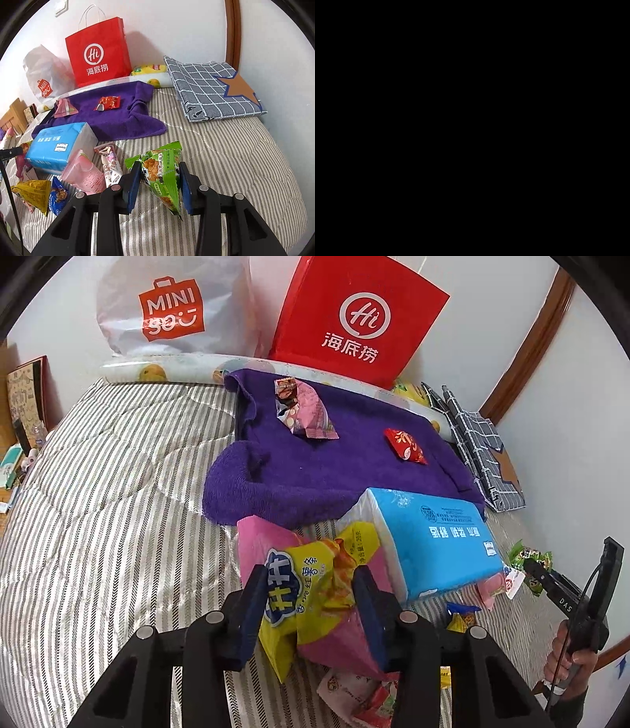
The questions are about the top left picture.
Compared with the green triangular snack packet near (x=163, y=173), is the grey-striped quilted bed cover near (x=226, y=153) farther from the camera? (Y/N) Y
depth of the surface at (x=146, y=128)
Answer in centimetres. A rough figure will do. 22 cm, roughly.
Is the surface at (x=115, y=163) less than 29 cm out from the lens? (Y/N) Y
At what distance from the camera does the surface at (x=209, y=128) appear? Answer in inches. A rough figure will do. Estimated at 9 in.
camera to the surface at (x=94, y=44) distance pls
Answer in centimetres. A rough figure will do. About 29 cm.
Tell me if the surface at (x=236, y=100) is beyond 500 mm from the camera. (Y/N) N
